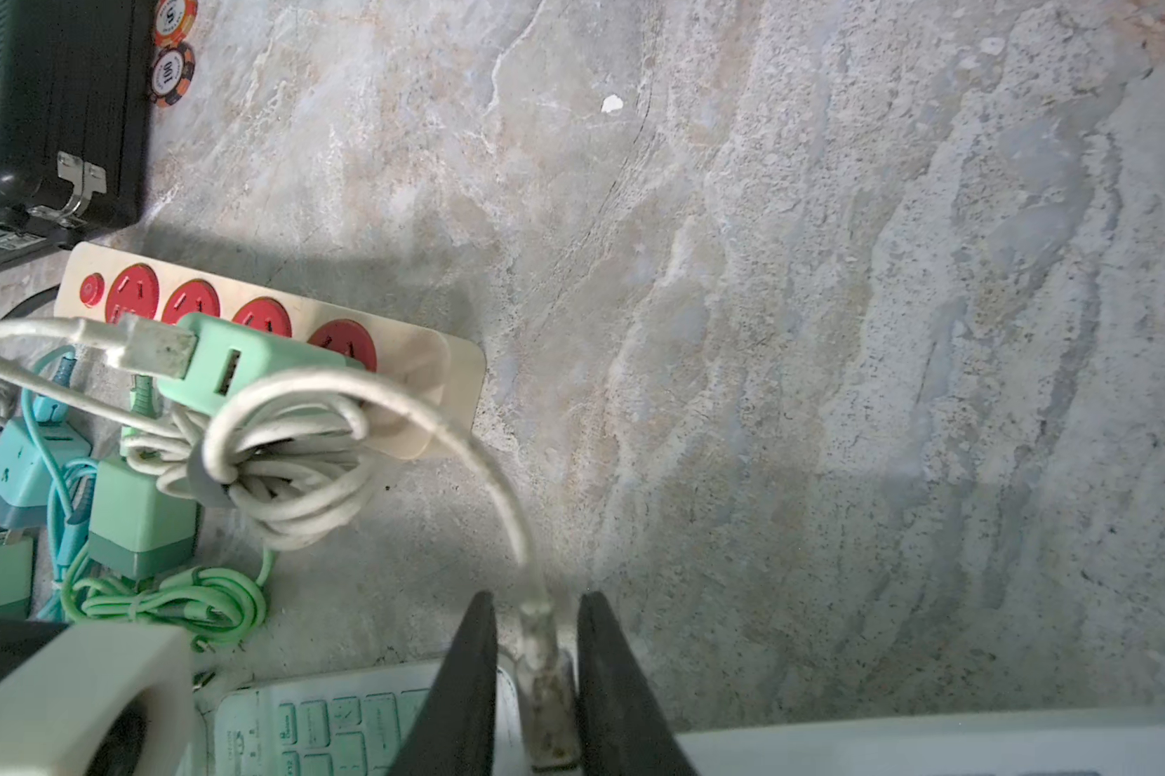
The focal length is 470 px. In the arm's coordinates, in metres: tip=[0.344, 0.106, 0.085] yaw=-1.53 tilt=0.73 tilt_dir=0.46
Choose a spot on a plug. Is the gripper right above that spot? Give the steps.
Plug: at (544, 691)
Going straight down, the gripper lands at: (532, 619)
Error right in the picture: about 0.007 m
Error up in the picture: about -0.004 m
Picture right, in the arm's axes = (cos(yaw), sin(yaw)) = (cos(-1.53), sin(-1.53)) = (0.041, -0.999)
Picture up, in the arm's axes = (-sin(yaw), cos(yaw)) = (0.999, 0.041)
Move = error right * picture right + error up * picture up = 0.007 * (0.041, -0.999) + (-0.004) * (0.999, 0.041) = (-0.004, -0.007) m
New position = tip + move = (0.344, 0.106) + (-0.004, -0.007) = (0.340, 0.099) m
Distance to move = sqrt((-0.004)^2 + (-0.007)^2) = 0.008 m
Lined up (within 0.02 m)? 0.008 < 0.02, so yes
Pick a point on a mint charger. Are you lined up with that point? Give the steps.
Mint charger: at (237, 364)
Going straight down, the gripper lands at: (532, 619)
Error right in the picture: about -0.095 m
Error up in the picture: about 0.054 m
Picture right, in the arm's axes = (cos(yaw), sin(yaw)) = (cos(-1.53), sin(-1.53)) = (0.041, -0.999)
Picture up, in the arm's axes = (-sin(yaw), cos(yaw)) = (0.999, 0.041)
Move = error right * picture right + error up * picture up = -0.095 * (0.041, -0.999) + 0.054 * (0.999, 0.041) = (0.050, 0.097) m
New position = tip + move = (0.344, 0.106) + (0.050, 0.097) = (0.394, 0.203) m
Distance to move = sqrt(0.050^2 + 0.097^2) = 0.109 m
Lined up (within 0.02 m)? 0.109 >= 0.02, so no
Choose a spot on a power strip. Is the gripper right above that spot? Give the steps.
Power strip: at (443, 370)
Going straight down, the gripper lands at: (532, 619)
Error right in the picture: about -0.055 m
Error up in the picture: about 0.058 m
Picture right, in the arm's axes = (cos(yaw), sin(yaw)) = (cos(-1.53), sin(-1.53)) = (0.041, -0.999)
Picture up, in the arm's axes = (-sin(yaw), cos(yaw)) = (0.999, 0.041)
Move = error right * picture right + error up * picture up = -0.055 * (0.041, -0.999) + 0.058 * (0.999, 0.041) = (0.056, 0.057) m
New position = tip + move = (0.344, 0.106) + (0.056, 0.057) = (0.400, 0.163) m
Distance to move = sqrt(0.056^2 + 0.057^2) = 0.080 m
Lined up (within 0.02 m)? 0.080 >= 0.02, so no
